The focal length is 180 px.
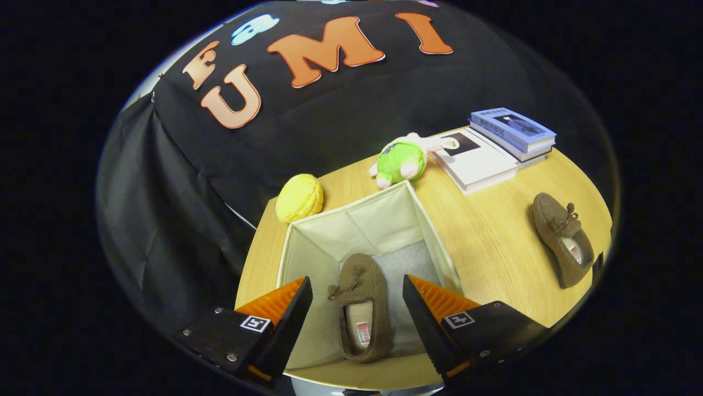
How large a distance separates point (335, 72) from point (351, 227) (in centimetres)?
61.5

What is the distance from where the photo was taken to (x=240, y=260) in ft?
2.62

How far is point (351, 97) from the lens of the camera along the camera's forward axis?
551 millimetres

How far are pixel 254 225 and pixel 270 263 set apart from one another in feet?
2.16

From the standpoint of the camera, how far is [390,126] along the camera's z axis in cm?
64.1

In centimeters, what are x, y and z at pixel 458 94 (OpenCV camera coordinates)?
(41.9, -52.0, 50.8)

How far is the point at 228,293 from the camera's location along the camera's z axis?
63.2 centimetres

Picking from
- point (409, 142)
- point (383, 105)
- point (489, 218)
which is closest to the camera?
point (489, 218)

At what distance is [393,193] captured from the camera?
0.775 feet

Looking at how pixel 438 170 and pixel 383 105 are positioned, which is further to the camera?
pixel 383 105

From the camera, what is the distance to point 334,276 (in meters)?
0.32

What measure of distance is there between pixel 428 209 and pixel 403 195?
179 mm

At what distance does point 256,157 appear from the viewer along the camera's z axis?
704mm

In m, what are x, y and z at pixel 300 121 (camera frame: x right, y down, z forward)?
(-0.220, -0.373, 0.610)

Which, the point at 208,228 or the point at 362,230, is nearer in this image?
the point at 362,230

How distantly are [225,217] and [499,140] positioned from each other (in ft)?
4.06

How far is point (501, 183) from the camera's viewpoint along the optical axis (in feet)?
1.07

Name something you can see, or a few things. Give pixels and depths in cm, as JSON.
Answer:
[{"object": "open storage box", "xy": [307, 236], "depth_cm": 29.5}, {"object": "yellow plush", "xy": [299, 198], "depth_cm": 50.7}, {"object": "wooden table", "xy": [494, 247], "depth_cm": 24.7}, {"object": "green plush toy", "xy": [403, 159], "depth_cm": 38.5}]
